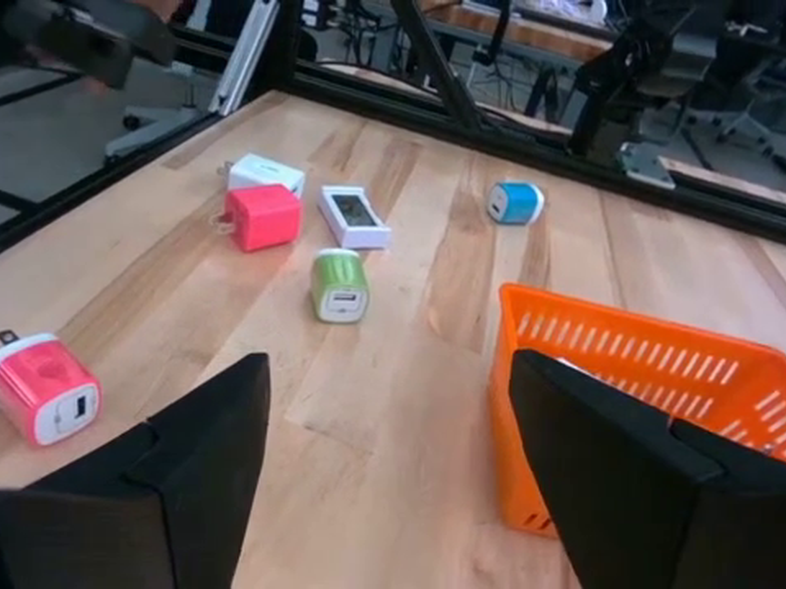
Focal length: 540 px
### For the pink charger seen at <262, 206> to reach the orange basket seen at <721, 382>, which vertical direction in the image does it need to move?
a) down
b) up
a

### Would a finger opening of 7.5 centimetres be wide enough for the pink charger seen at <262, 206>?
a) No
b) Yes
b

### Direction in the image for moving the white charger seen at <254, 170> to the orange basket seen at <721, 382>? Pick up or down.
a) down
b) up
a

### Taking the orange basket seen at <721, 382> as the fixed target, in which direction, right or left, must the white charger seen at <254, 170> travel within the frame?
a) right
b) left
a

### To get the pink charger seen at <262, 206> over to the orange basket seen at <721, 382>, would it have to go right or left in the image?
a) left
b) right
b

